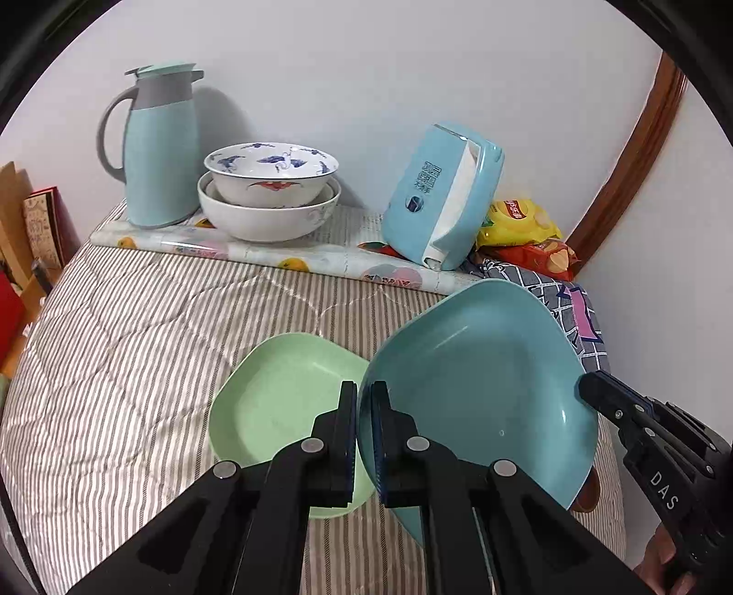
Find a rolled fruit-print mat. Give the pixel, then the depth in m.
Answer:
(275, 256), 0.319 m

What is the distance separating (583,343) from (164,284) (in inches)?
24.54

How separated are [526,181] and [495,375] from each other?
19.22 inches

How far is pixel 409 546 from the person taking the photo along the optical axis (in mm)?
181

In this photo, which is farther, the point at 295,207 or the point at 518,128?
the point at 518,128

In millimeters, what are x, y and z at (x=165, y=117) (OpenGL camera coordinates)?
(-244, 249, -214)

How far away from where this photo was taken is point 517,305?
0.152 metres

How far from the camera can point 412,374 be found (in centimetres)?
14.2

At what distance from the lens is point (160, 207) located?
0.298 meters

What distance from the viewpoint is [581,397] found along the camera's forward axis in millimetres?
129

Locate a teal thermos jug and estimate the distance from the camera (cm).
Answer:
(155,150), 23.7 cm

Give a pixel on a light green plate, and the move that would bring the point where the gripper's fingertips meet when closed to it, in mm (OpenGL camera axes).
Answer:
[283, 398], offset (-68, -36, -101)

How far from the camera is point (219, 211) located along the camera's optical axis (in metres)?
0.269

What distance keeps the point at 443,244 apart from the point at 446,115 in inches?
9.47

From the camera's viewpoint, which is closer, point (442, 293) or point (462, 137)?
point (462, 137)

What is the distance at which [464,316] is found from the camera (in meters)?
0.154

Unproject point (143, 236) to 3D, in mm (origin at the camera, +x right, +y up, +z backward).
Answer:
(-292, 109, -281)

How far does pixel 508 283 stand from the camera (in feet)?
0.478

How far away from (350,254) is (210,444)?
0.267 meters

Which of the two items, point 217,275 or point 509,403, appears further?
point 217,275

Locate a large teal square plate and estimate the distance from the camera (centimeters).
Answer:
[477,389], 14.7 centimeters
